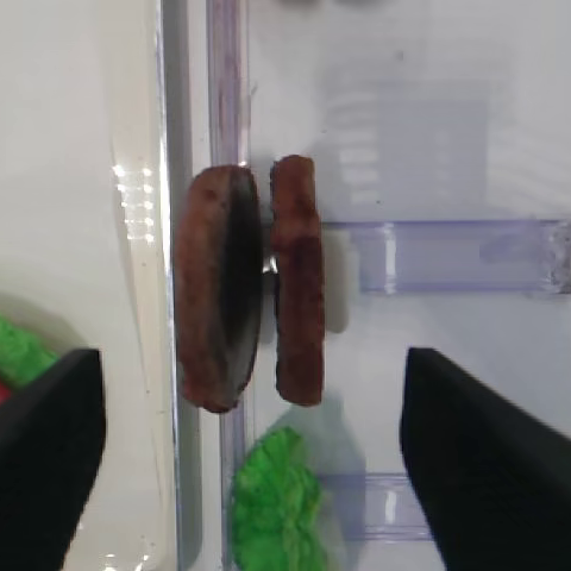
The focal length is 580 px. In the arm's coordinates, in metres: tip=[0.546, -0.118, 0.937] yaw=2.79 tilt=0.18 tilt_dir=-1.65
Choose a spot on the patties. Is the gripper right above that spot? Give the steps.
Patties: pixel (226, 287)
Spot straight below the gripper: (264, 268)
Gap right in the image ≈ -0.011 m
Gap up in the image ≈ 0.003 m
Image right, in the arm's axes = (cos(yaw), sin(yaw)) = (cos(2.79), sin(2.79)) = (-0.939, 0.344)
Image up, in the arm's axes = (-sin(yaw), cos(yaw)) = (-0.344, -0.939)
Move = gap right · image right + gap up · image up = -0.011 · (-0.939, 0.344) + 0.003 · (-0.344, -0.939) = (0.009, -0.007) m
Target = tip + move = (0.546, -0.118) + (0.009, -0.007) = (0.555, -0.125) m
Length of the move = √(0.009² + (-0.007)²) = 0.011 m
Lined up (within 0.02 m)? 0.011 < 0.02, so yes
